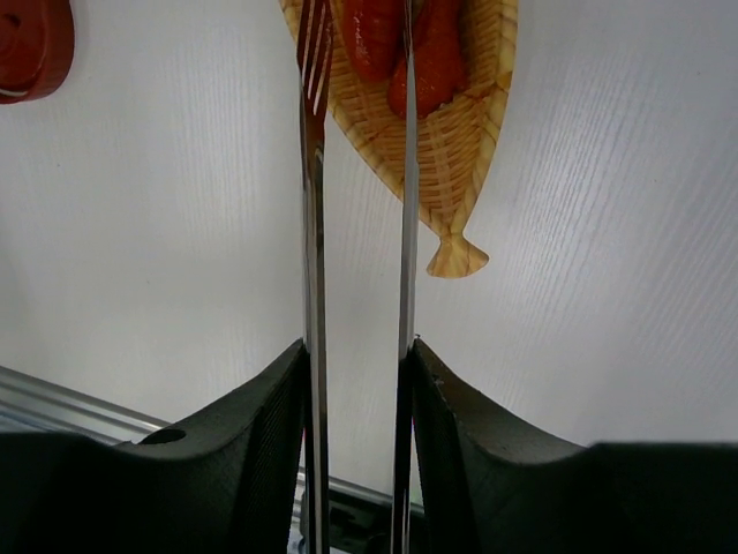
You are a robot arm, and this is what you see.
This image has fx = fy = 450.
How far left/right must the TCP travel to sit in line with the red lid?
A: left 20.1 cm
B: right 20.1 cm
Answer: A: left 20.1 cm
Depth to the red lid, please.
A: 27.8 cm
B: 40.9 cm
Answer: A: 27.8 cm
